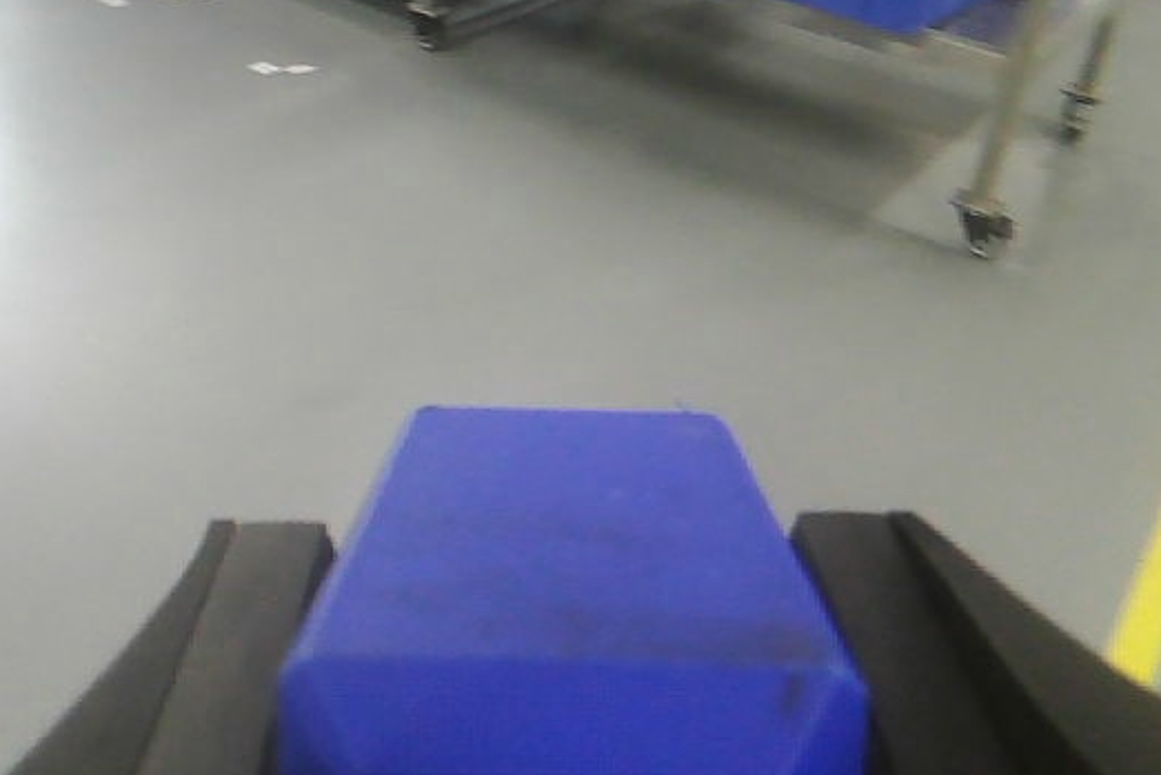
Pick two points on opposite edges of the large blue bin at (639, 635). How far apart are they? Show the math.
Actual size: about 4.4 cm
Edge pixels: (300, 635), (835, 635)
Apparent size = 835 - 300 = 535 px
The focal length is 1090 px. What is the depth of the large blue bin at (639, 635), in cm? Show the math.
Distance from the camera = focal length * actual size / apparent size = 1090 * 4.4 / 535 = 9.0 cm
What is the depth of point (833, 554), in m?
0.111
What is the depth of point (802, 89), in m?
2.696
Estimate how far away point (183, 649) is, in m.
0.097
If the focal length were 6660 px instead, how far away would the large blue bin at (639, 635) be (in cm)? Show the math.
Distance from the camera = focal length * actual size / apparent size = 6660 * 4.4 / 535 = 54.8 cm
